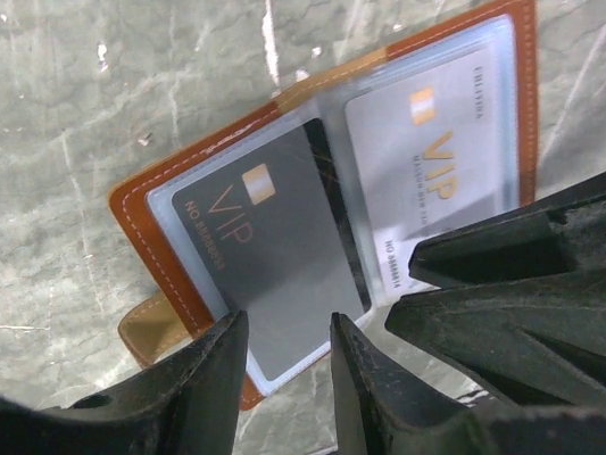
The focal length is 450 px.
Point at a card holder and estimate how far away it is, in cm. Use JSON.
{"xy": [290, 217], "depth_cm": 14.9}
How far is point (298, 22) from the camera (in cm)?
13.5
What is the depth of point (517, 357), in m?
0.122
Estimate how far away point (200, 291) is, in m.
0.149
